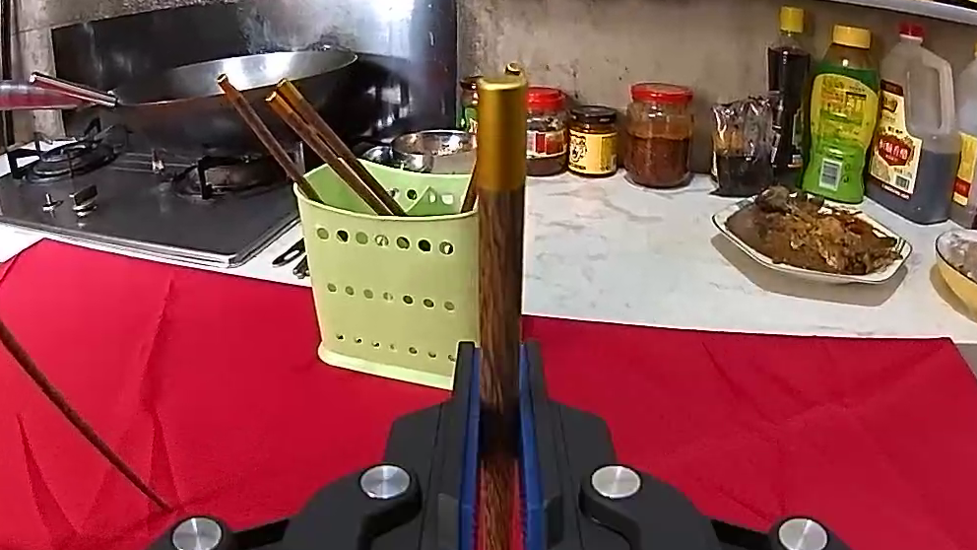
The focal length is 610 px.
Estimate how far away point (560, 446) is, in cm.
9.3
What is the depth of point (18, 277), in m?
0.53
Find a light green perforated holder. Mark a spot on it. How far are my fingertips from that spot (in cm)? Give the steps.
Where the fingertips would meet: pixel (500, 379), depth ≈ 12.9 cm
Light green perforated holder: pixel (391, 283), depth ≈ 38.9 cm
Ahead = object depth - fingertip depth = 38.9 - 12.9 = 26.0 cm
Right of the fingertips ≈ -6.8 cm
Down from the fingertips ≈ 1.0 cm
Distance = √(ahead² + right² + down²) = √(26.0² + (-6.8)² + 1.0²) = 26.9 cm
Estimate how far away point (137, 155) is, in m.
0.93
